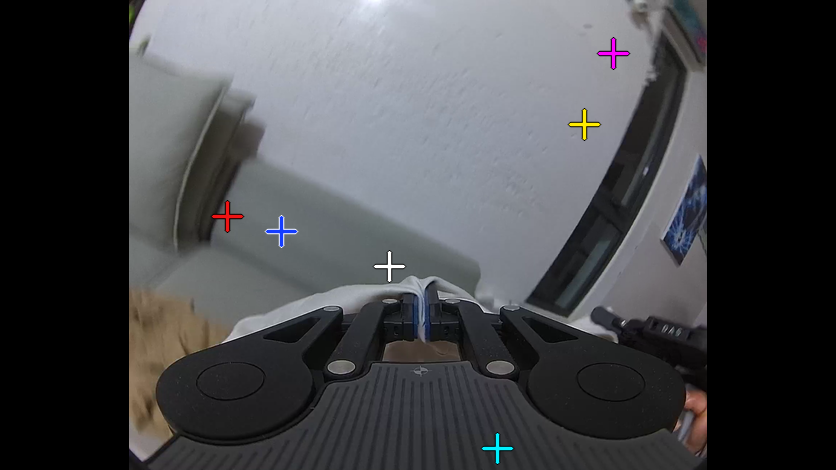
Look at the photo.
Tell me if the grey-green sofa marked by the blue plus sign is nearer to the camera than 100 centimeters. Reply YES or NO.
YES
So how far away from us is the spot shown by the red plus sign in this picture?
68.3 centimeters
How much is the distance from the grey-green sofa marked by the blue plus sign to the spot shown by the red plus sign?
19.9 centimeters
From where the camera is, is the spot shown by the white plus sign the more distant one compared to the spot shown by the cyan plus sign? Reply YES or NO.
YES
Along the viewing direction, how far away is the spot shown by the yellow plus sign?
87.9 centimeters
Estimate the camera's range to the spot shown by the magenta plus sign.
77.9 centimeters
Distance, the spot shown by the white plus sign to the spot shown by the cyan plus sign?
80.4 centimeters
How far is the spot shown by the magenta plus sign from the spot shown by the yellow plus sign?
41.9 centimeters
